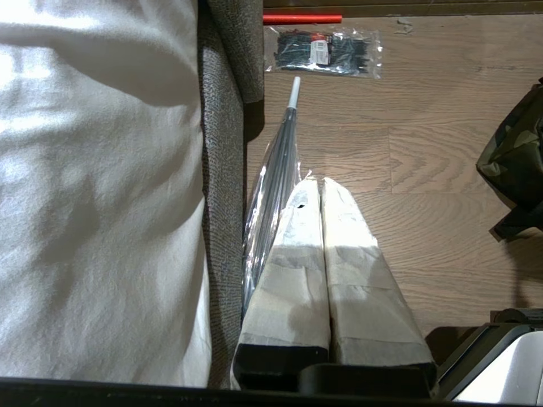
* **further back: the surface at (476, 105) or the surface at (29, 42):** the surface at (476, 105)
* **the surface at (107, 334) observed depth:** 178 millimeters
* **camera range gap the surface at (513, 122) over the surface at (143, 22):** 407 millimeters
